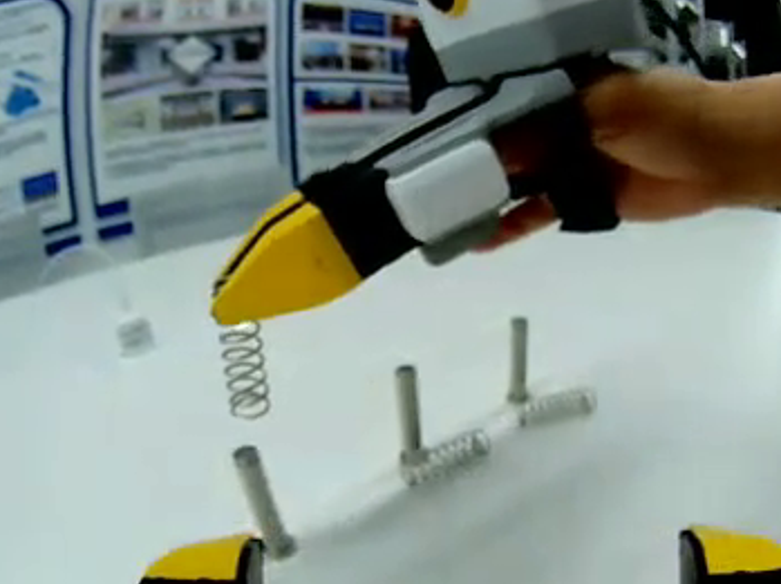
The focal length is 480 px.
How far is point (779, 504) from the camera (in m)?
0.199
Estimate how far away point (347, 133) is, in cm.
235.6
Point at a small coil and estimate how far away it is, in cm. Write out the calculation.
Pixel: (441, 462)
Endpoints: (404, 476), (488, 440)
Size in the image = sqrt((488 - 404)^2 + (476 - 440)^2) = 91 px
True size: about 5.1 cm
Distance = focal length * true size / size in the image = 480 * 5.1 / 91 = 26.9 cm
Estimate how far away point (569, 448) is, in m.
0.267
